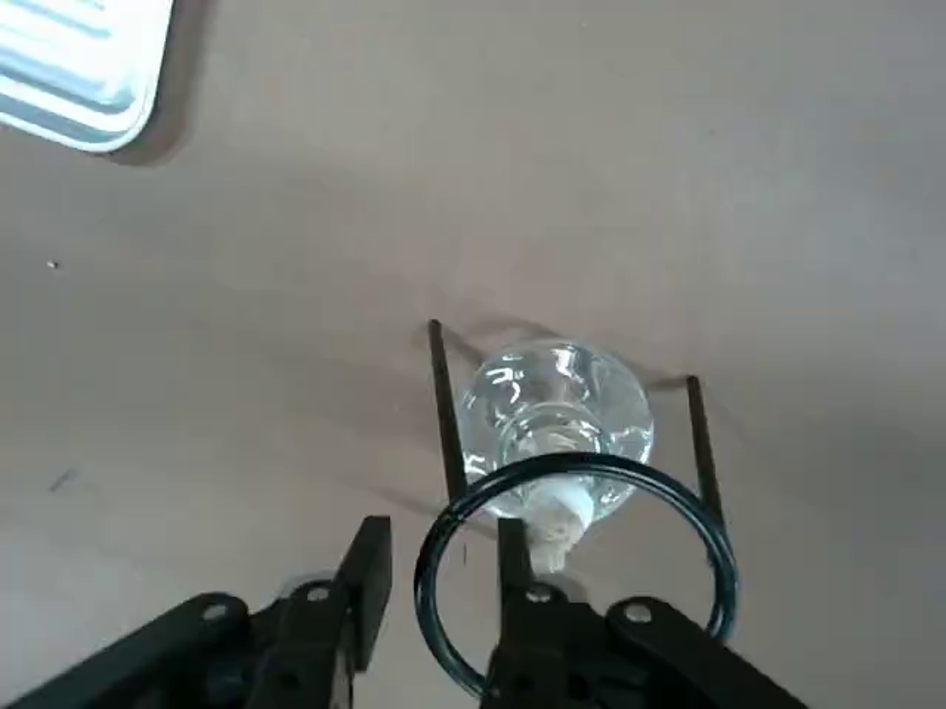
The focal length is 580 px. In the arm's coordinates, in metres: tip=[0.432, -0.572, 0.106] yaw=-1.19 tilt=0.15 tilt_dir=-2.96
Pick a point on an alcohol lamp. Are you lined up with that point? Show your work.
Alcohol lamp: pixel (559, 420)
Where the gripper would land: (445, 548)
Offset right in the image ≈ 0.035 m
Offset up in the image ≈ 0.016 m
Image right, in the arm's axes = (cos(yaw), sin(yaw)) = (cos(-1.19), sin(-1.19)) = (0.372, -0.928)
Image up, in the arm's axes = (-sin(yaw), cos(yaw)) = (0.928, 0.372)
Move = offset right × image right + offset up × image up = 0.035 × (0.372, -0.928) + 0.016 × (0.928, 0.372) = (0.028, -0.027) m
Target = tip + move = (0.432, -0.572) + (0.028, -0.027) = (0.460, -0.599) m
Distance to move = √(0.028² + (-0.027)²) = 0.039 m
Lined up (within 0.02 m)? 0.039 ≥ 0.02, so no
